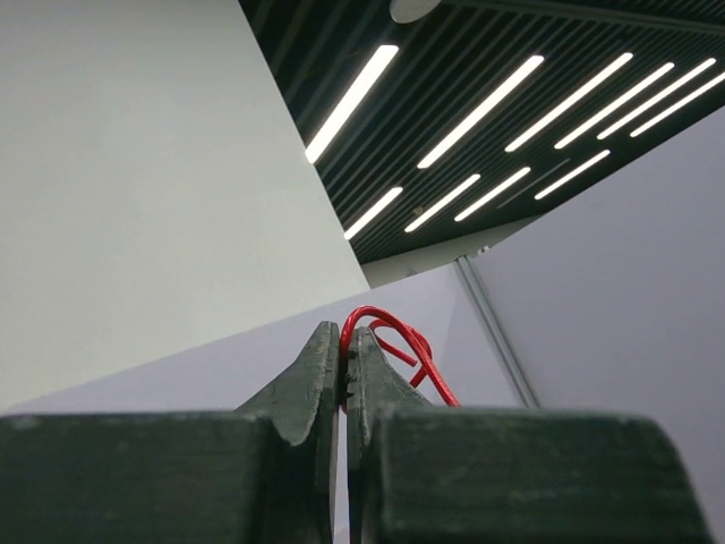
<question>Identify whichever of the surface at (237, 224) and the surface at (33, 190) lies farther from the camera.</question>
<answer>The surface at (237, 224)</answer>
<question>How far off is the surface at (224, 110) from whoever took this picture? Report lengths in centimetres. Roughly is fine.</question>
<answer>About 108 centimeters</answer>
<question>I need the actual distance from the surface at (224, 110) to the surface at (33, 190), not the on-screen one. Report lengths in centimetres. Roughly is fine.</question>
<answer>About 43 centimeters</answer>
